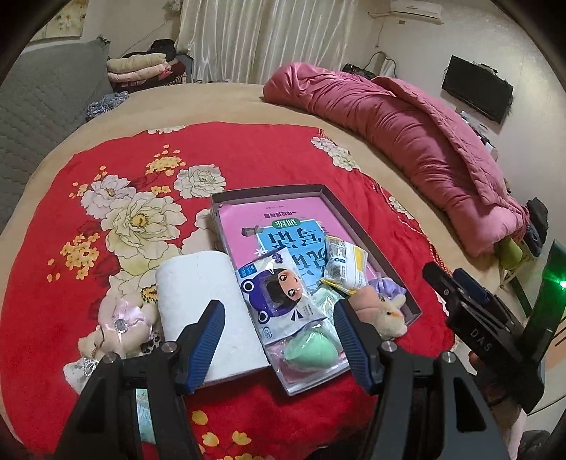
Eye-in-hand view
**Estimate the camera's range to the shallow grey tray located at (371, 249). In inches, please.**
13.4

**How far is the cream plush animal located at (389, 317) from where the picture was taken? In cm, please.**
23.7

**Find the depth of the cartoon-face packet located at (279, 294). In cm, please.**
24.3

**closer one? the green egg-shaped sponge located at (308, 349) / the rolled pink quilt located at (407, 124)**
green egg-shaped sponge

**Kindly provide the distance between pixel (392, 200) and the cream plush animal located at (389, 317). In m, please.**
0.360

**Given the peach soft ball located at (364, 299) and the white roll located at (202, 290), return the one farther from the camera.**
peach soft ball

